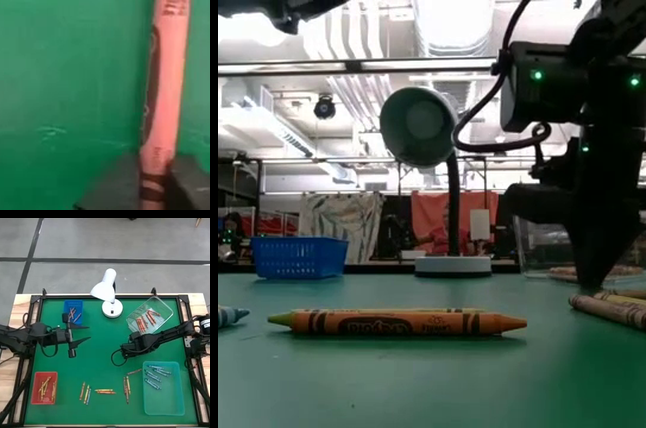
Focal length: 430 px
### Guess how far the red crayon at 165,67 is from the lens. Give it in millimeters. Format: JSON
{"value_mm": 101}

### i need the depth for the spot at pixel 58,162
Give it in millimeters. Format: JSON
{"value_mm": 107}

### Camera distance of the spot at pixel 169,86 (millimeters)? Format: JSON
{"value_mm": 101}

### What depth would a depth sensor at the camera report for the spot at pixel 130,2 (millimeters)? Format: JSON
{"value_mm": 106}

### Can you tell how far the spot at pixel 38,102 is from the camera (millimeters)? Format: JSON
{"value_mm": 107}

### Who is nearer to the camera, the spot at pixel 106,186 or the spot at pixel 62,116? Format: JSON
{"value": "spot at pixel 106,186"}

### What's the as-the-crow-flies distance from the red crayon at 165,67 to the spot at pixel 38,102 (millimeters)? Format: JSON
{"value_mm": 32}

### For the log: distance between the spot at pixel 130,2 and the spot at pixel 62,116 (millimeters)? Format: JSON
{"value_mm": 33}

